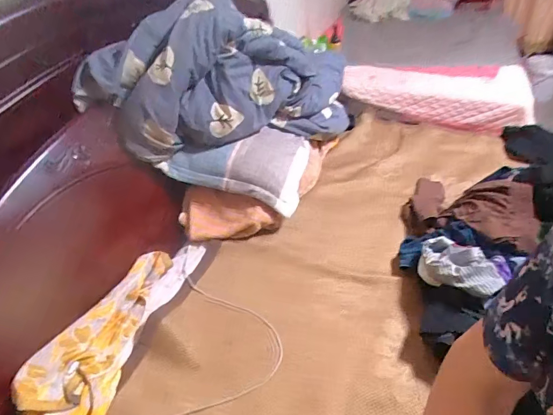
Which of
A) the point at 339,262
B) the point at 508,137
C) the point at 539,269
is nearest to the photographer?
the point at 539,269

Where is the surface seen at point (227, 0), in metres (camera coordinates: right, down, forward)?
(-0.155, -0.657, 1.241)

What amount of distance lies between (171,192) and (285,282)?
456mm

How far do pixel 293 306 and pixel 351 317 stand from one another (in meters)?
0.16

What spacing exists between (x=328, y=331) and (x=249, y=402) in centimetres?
25.6

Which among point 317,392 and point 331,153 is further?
point 331,153

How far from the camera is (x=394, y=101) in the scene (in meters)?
2.17

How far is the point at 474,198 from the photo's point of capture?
1.08 m

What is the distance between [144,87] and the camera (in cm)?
107.2

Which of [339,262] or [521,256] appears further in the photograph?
[339,262]

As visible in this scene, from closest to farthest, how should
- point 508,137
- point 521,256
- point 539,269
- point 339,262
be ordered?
point 539,269
point 521,256
point 339,262
point 508,137

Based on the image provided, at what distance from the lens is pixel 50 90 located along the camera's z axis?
106.4 centimetres

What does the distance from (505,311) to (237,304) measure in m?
0.83

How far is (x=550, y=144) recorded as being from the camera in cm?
144.1

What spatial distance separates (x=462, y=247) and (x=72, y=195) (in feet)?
3.40

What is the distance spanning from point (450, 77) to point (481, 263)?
169.6cm

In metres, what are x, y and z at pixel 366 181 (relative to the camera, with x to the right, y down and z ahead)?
(0.345, -0.100, 1.447)

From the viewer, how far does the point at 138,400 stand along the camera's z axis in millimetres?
873

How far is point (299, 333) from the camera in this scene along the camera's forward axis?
38.70 inches

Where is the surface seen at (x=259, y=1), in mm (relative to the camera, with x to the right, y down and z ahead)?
(-80, -1037, 1950)

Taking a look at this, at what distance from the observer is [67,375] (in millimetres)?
911

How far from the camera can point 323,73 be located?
144.7 centimetres
